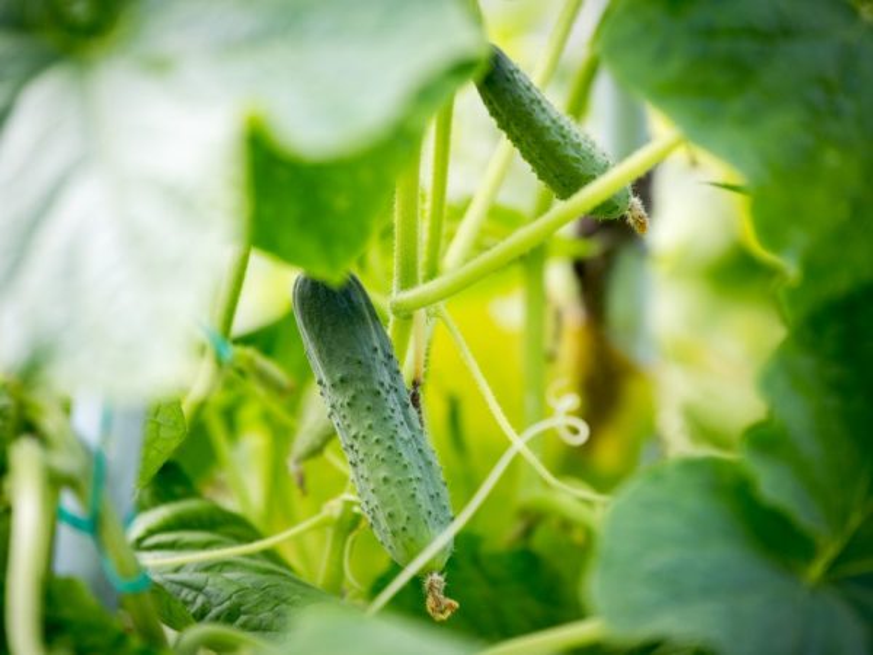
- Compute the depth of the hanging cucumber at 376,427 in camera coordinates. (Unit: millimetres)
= 544
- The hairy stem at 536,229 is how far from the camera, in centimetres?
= 55.3
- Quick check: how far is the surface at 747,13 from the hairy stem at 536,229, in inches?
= 3.9
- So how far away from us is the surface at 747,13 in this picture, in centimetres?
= 49.7
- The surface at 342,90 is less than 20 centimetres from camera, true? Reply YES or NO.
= NO
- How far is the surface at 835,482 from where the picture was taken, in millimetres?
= 485
